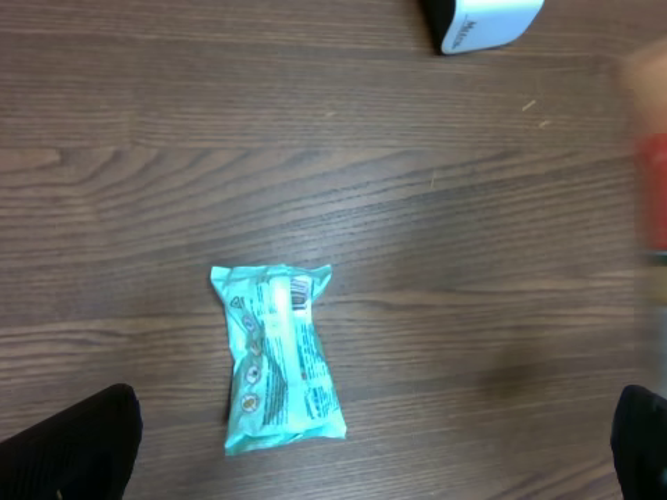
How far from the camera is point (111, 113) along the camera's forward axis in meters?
0.346

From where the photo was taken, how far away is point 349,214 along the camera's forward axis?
1.207ft

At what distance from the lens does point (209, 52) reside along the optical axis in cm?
36.5

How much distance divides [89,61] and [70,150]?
0.070 meters

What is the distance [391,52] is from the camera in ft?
1.297

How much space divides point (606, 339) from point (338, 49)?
35.5 centimetres

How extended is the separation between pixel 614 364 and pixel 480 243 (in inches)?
6.79

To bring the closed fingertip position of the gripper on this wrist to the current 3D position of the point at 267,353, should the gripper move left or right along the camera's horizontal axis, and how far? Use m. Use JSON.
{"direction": "left", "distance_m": 0.051}

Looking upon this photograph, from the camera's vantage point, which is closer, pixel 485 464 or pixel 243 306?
pixel 243 306

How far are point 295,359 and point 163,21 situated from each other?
28.0 centimetres

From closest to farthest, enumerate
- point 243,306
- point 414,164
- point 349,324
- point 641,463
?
point 641,463
point 243,306
point 349,324
point 414,164

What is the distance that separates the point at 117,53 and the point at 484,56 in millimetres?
312

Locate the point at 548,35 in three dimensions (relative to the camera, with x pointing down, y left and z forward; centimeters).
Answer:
(-21.3, -21.3, 43.0)

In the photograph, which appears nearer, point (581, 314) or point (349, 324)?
point (349, 324)

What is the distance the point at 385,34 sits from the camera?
0.396m

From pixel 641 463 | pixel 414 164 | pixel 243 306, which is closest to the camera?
pixel 641 463

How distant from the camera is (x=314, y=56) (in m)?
0.381

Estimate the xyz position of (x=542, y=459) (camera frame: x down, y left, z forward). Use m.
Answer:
(0.179, -0.179, 0.369)

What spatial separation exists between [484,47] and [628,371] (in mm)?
329

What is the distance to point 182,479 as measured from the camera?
32.0cm

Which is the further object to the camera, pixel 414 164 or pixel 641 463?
pixel 414 164

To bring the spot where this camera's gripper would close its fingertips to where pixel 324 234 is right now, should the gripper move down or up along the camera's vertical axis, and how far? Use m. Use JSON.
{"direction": "up", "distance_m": 0.047}

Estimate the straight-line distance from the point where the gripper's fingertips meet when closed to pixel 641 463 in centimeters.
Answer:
5.1

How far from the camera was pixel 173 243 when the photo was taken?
1.118 ft

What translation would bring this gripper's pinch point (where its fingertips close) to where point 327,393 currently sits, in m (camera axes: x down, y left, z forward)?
(0.067, 0.010, 0.222)

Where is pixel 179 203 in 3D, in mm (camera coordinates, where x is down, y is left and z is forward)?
(-35, 113, 345)

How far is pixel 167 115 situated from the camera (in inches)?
13.88
